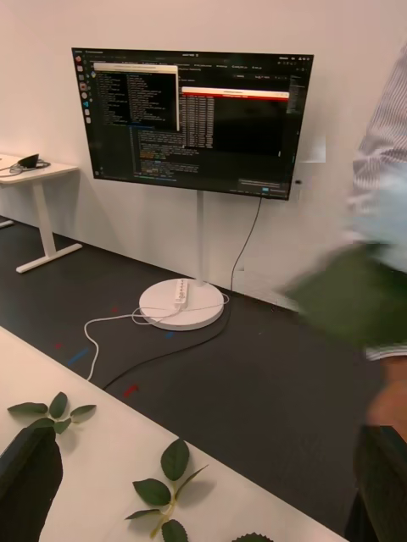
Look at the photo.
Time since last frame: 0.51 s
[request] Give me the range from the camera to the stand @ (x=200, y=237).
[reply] approx. 2.11 m
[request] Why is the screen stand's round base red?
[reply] It's white, not red.
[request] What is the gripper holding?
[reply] Nothing
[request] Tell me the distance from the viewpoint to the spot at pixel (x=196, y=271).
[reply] approx. 2.29 m
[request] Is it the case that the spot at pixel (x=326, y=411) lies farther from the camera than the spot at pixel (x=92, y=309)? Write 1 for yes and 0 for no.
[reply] 0
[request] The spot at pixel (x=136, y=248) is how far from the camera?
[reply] approx. 2.61 m
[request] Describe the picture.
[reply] A large screen showing terminal windows stands on a dark floor by a white wall, with leafy sprigs on a white table in front and a blurry person at the right.
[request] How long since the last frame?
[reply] It has been 0.51 s since the last frame.
